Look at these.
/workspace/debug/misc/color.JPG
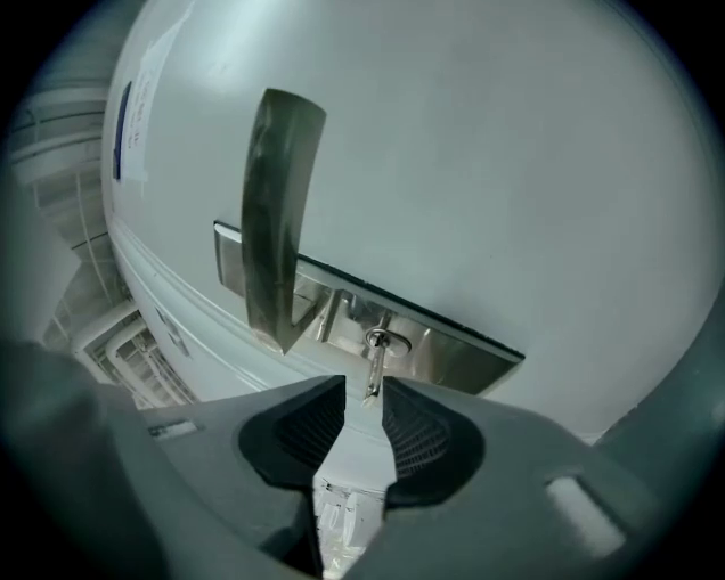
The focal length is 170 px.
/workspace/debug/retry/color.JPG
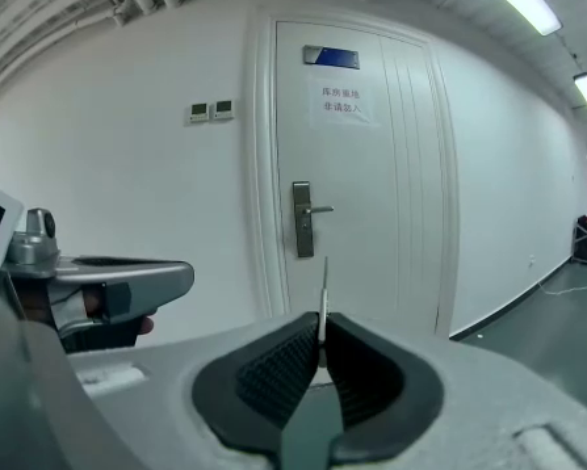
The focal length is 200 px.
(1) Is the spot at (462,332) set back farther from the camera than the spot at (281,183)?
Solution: yep
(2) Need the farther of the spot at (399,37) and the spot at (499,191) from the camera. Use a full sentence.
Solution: Depth comparison of the spot at (399,37) and the spot at (499,191): the farther is the spot at (499,191).
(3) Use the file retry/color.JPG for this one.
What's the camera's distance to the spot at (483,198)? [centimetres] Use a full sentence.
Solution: The camera's distance to the spot at (483,198) comes out to 89.1 centimeters.
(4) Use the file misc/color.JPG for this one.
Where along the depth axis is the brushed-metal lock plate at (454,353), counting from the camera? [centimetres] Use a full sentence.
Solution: The brushed-metal lock plate at (454,353) is at a depth of 13.1 centimeters.
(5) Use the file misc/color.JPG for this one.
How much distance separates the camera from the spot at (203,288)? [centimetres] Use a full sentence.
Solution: The spot at (203,288) is at a depth of 19.9 centimeters.
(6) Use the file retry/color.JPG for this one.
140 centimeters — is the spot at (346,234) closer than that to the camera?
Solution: yep
